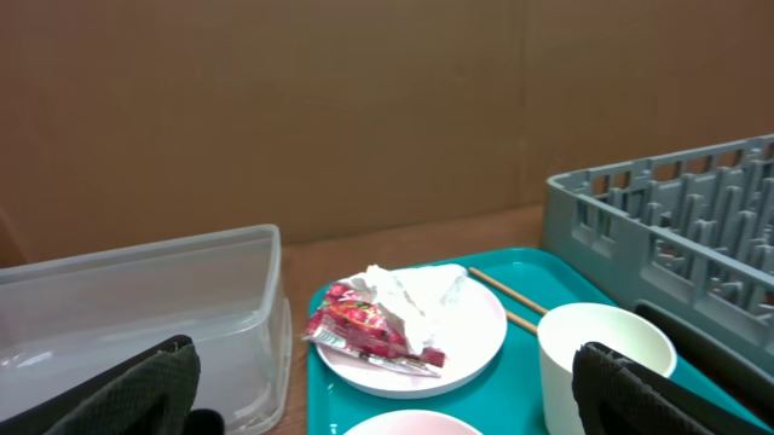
- Making a two-panel strip of the small white cup at (576, 324) and the red wrapper at (347, 319) arranged as they are in the photo, which panel goes on the right, the small white cup at (576, 324) or the red wrapper at (347, 319)? Answer in JSON.
- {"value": "the small white cup"}
- If air were blown at the small white cup at (576, 324) from the photo's middle outward, which way would the small white cup at (576, 324) be pushed, left or right? Answer in JSON.
- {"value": "right"}
